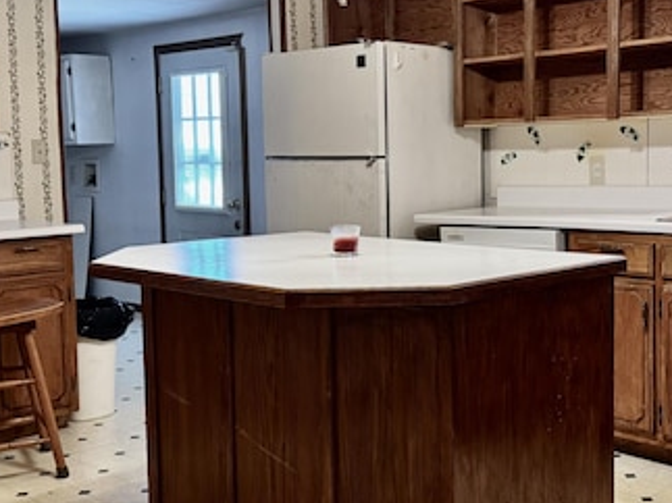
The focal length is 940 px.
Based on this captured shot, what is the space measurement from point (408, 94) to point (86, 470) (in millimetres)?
2106

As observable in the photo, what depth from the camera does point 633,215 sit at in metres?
3.76

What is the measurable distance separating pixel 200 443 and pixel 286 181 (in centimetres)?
220

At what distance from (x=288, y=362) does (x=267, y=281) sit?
0.32 meters

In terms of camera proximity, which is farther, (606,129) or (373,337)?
(606,129)

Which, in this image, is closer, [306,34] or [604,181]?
[604,181]

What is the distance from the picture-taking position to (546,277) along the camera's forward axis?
2095 mm

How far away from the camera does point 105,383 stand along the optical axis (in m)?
4.41

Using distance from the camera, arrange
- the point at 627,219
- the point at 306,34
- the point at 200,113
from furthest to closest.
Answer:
the point at 200,113 → the point at 306,34 → the point at 627,219

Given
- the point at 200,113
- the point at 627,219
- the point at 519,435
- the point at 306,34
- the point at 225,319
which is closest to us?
the point at 519,435

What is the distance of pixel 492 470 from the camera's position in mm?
2051

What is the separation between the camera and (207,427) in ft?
8.67

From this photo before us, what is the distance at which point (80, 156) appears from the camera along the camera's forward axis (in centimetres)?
782

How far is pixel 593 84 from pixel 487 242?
37.9 inches

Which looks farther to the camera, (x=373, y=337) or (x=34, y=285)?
(x=34, y=285)

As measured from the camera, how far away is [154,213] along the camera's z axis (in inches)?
283

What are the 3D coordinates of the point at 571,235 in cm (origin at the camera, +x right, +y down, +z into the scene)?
(92, -6, 363)

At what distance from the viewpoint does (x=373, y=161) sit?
4251mm

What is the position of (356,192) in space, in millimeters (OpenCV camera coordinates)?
(99, -272, 4321)

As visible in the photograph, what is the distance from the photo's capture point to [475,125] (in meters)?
4.45

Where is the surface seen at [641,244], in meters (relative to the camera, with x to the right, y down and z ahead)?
(1.14, -0.03, 3.42)

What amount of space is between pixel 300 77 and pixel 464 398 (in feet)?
9.38

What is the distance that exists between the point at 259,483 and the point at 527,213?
2.09m
